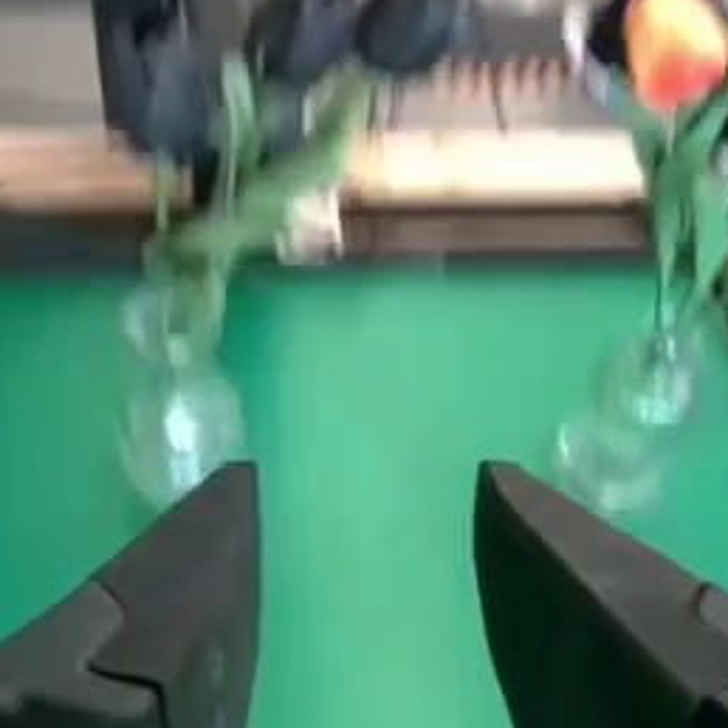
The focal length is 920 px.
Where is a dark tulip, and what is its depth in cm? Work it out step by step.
Location: (404, 18)
Endpoints: (359, 25), (458, 25)
Apparent span = 458 - 359 = 99 px
True span ≈ 3.6 cm
Distance from the camera = focal length * true span / apparent span = 920 * 3.6 / 99 = 33.5 cm
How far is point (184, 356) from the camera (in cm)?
46.6
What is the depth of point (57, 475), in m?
0.554
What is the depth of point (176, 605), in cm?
7.0
